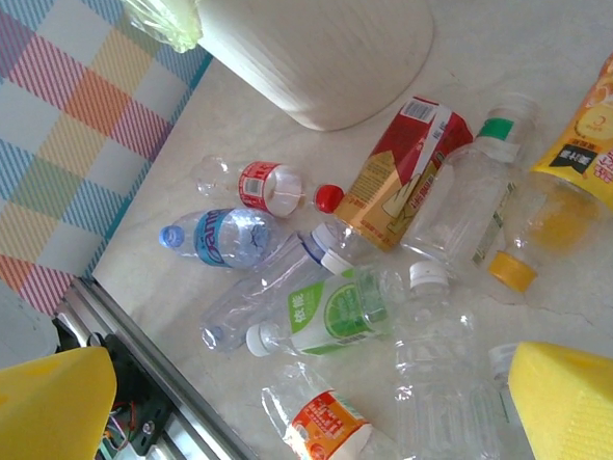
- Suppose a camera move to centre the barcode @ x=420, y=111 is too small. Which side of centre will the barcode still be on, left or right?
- Right
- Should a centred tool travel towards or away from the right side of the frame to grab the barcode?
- Towards
